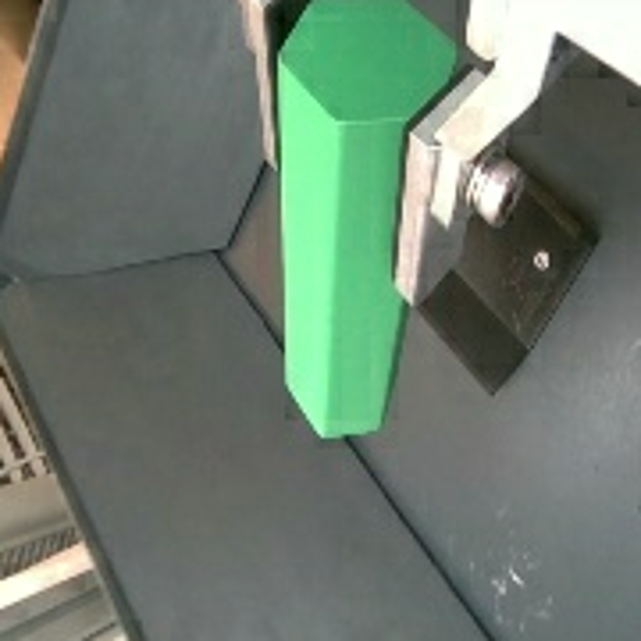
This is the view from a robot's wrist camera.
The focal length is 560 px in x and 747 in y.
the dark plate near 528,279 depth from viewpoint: 400 mm
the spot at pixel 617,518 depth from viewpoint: 376 mm
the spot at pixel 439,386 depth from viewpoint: 448 mm
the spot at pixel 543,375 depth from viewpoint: 402 mm
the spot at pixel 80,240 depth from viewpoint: 563 mm
